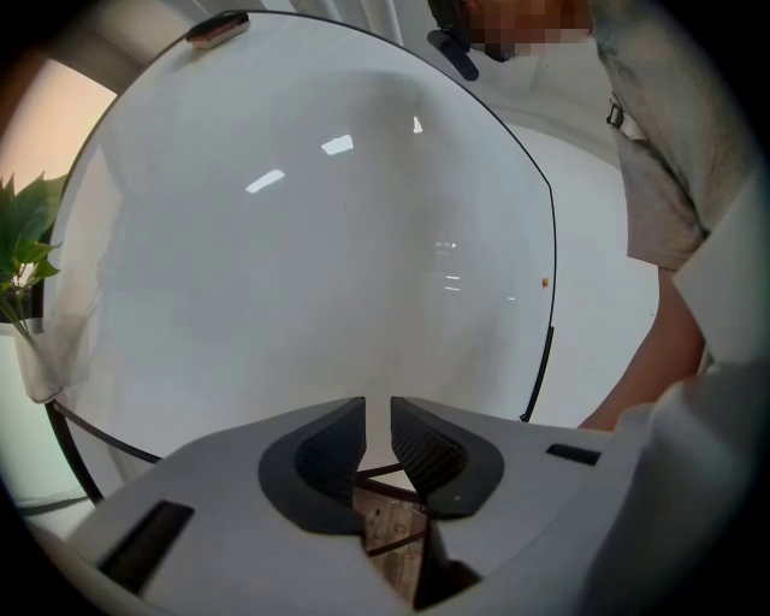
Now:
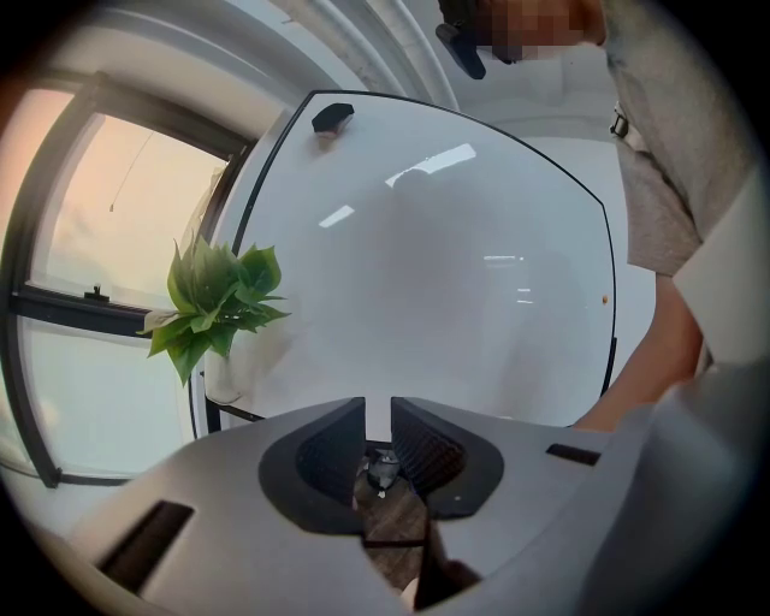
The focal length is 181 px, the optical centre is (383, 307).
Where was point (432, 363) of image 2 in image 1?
[258, 363]
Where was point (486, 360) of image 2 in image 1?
[365, 358]
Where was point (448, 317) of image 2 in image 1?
[285, 279]
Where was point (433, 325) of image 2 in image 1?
[256, 293]
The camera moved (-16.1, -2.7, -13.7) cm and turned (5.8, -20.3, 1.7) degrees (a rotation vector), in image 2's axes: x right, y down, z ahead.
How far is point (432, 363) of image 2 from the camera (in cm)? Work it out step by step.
In image 1: (258, 363)
Lens distortion: too large to triangulate
Estimated depth: about 33.3 cm
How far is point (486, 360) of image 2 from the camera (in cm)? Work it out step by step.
In image 1: (365, 358)
Lens distortion: too large to triangulate
Estimated depth: about 34.2 cm
